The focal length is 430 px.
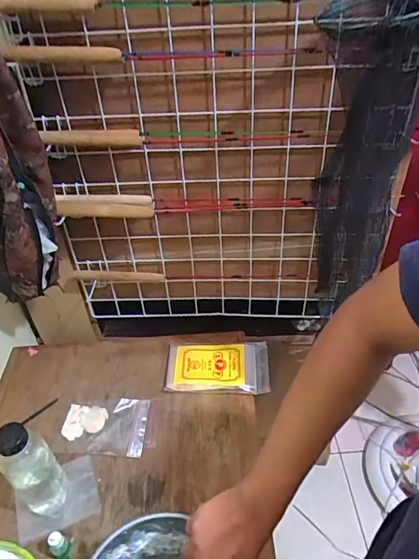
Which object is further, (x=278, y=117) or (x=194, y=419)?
(x=194, y=419)

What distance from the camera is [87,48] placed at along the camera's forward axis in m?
0.593

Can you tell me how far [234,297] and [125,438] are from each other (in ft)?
1.178

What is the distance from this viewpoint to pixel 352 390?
1.425 ft

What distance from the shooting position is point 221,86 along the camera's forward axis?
659mm

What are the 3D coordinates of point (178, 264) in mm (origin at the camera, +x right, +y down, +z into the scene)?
(-62, -31, 874)

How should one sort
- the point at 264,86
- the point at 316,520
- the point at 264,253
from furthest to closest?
the point at 316,520 → the point at 264,253 → the point at 264,86

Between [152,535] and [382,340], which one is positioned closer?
[382,340]

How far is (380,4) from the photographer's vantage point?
22.02 inches

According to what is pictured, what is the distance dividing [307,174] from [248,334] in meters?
0.418

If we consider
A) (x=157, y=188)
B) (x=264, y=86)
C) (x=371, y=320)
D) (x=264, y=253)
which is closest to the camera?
(x=371, y=320)

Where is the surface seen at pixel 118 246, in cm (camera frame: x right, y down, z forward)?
(-17.8, -6.4, 85.2)

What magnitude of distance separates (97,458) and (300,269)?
50.9 centimetres

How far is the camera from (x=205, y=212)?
78.7cm

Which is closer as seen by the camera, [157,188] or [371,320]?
[371,320]

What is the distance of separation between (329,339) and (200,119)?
427 mm

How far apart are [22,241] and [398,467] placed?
1.303 meters

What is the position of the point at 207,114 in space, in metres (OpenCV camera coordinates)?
(-0.002, -0.256, 0.675)

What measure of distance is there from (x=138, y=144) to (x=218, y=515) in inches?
20.86

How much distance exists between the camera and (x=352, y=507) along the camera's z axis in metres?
1.324

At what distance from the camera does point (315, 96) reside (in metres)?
0.672

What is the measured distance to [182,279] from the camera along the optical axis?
896 millimetres

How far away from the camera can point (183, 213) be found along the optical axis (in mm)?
781
